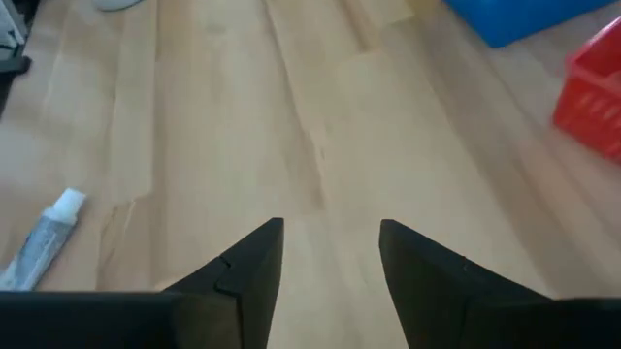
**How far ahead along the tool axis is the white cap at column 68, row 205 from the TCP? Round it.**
14 cm.

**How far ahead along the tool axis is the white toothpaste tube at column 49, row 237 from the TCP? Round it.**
12 cm.

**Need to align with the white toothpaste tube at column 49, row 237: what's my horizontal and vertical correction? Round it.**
Left by 22 cm; down by 8 cm.

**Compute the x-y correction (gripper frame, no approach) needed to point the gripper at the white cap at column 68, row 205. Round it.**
Left by 21 cm; down by 6 cm.

